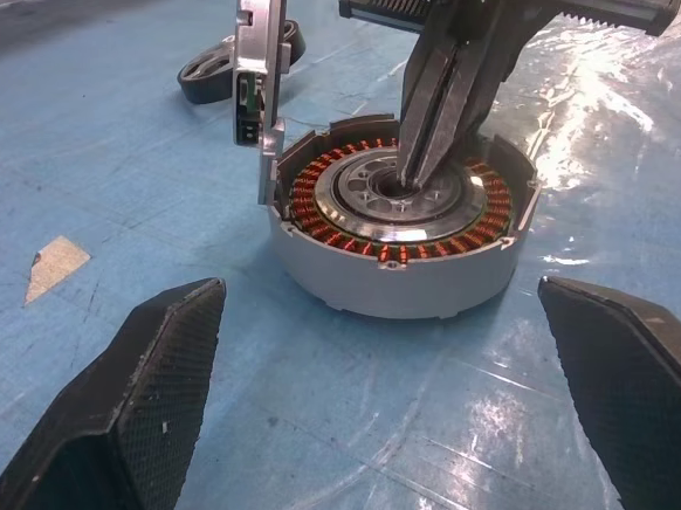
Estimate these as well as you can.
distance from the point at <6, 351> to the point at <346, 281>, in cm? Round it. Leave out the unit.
12
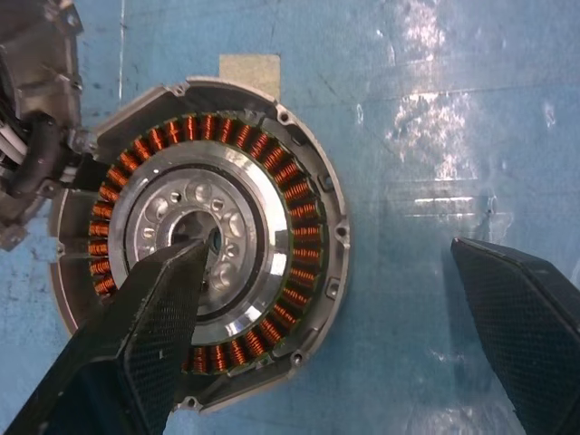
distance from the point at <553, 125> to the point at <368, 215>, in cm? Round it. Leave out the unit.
6
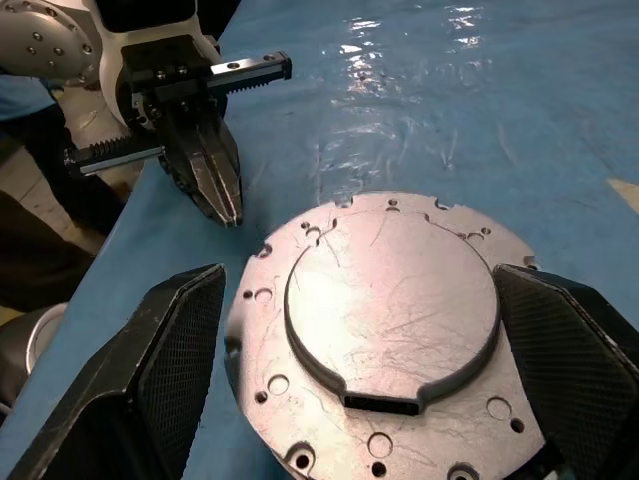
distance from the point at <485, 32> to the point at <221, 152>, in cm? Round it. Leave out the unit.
31
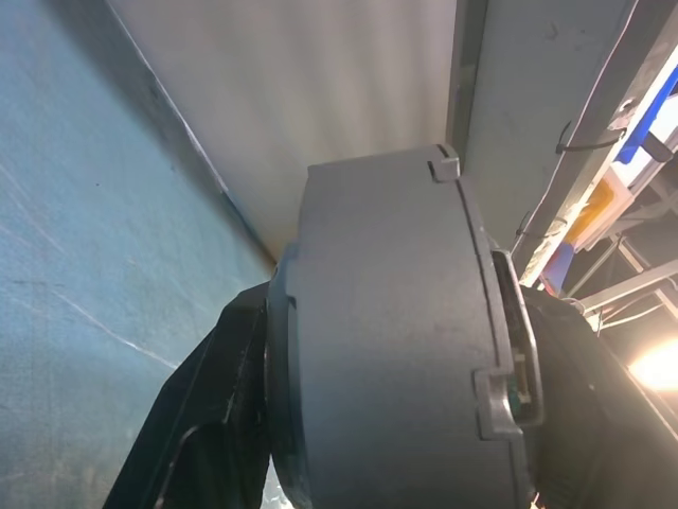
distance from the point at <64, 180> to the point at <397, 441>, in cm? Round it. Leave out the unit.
26
